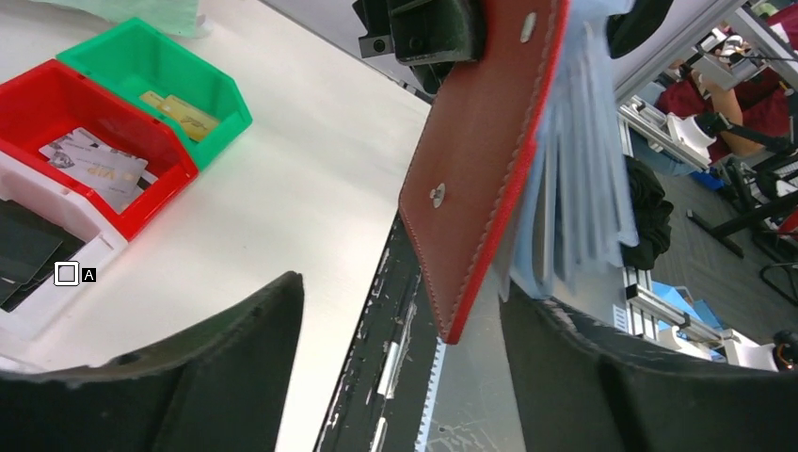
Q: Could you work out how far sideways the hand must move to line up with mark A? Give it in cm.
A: Probably 31.5 cm to the left.
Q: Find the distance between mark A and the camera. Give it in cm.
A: 37.7 cm.
